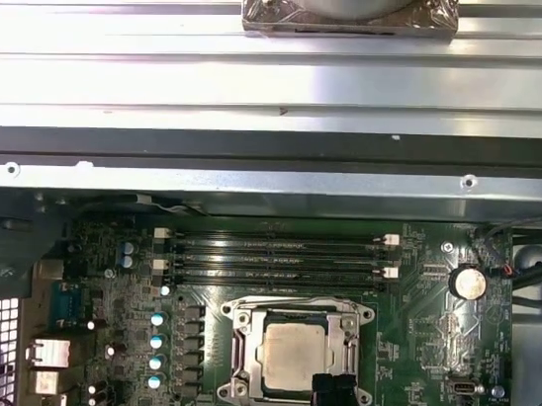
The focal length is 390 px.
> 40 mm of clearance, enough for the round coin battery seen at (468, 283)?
Yes.
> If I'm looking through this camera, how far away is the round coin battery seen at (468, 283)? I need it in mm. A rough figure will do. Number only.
255
